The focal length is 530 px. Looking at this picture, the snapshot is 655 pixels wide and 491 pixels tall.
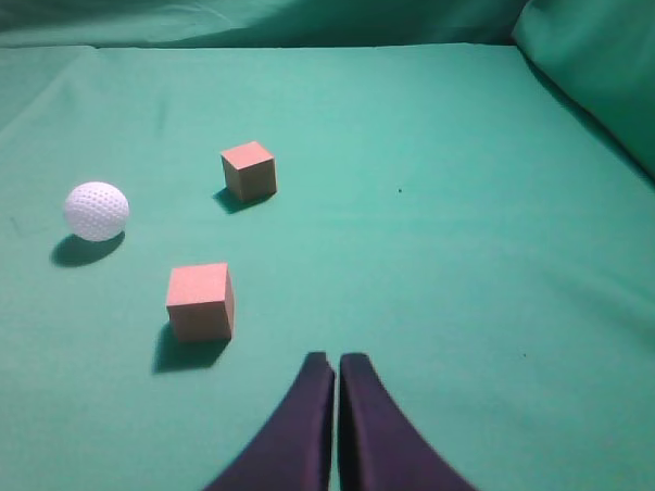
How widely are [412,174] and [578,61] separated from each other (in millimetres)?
205

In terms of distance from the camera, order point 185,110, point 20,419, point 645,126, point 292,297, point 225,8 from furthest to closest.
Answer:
point 225,8 > point 185,110 > point 645,126 > point 292,297 > point 20,419

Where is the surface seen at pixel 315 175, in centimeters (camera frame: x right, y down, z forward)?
(-0.9, -5.4, 41.2)

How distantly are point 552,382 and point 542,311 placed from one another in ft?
0.157

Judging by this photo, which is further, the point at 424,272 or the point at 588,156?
the point at 588,156

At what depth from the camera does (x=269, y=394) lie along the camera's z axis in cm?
25.8

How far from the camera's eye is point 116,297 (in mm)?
312

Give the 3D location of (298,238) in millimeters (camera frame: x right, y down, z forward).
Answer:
(-19, -5, 352)

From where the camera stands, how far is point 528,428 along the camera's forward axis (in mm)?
242

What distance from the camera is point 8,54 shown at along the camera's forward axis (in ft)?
2.078

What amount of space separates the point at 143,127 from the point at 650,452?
438 mm

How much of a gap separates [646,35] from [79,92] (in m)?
0.506

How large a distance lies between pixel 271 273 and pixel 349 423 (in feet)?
0.784

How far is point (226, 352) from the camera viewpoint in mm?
278

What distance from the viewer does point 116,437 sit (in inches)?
9.52

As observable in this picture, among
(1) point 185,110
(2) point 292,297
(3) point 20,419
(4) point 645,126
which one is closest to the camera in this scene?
(3) point 20,419

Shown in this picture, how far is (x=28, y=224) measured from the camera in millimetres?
370

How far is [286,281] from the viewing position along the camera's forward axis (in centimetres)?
31.9

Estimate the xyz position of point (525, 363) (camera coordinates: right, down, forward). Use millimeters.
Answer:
(99, 59, 269)

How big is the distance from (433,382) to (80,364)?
0.579ft

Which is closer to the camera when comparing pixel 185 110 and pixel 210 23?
pixel 185 110

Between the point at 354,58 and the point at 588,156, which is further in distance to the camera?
the point at 354,58

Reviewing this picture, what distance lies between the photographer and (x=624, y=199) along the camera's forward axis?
0.371 m
